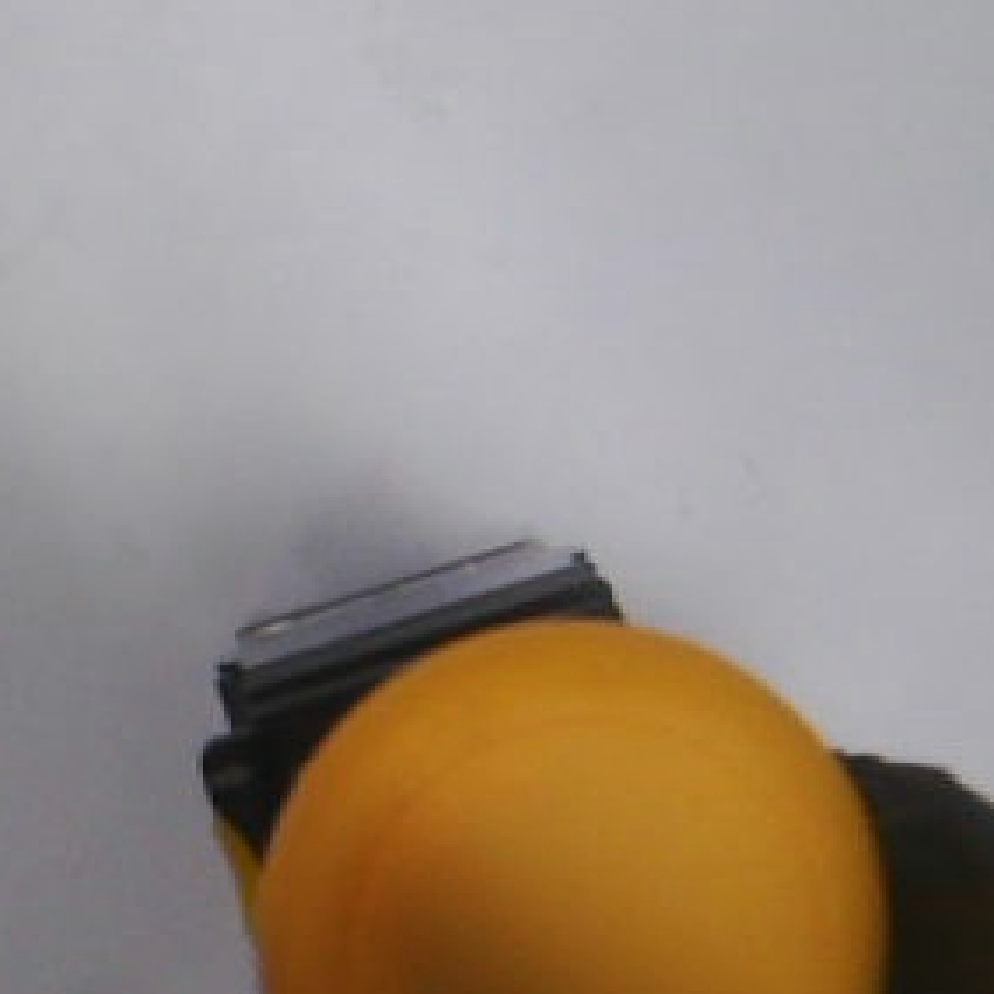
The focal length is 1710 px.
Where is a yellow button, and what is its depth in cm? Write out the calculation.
Position in the image: (565, 904)
Edges: (257, 938), (883, 938)
Span in pixels = 883 - 257 = 626 px
Actual span ≈ 3.8 cm
Distance = focal length · actual span / span in pixels = 1710 · 3.8 / 626 = 10.4 cm
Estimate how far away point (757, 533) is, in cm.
18.0
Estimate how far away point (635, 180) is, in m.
0.177
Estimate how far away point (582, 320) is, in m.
0.178
